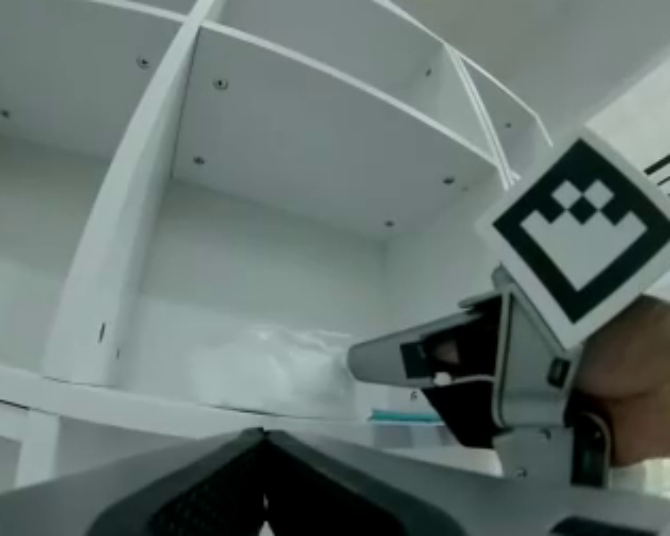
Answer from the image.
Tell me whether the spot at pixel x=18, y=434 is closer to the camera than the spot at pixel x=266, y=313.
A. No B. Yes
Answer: B
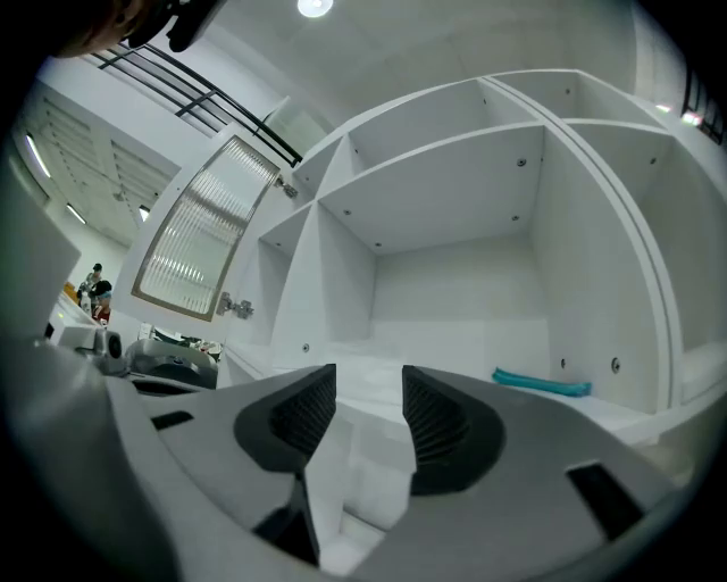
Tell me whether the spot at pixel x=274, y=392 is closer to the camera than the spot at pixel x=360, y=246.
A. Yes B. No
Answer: A
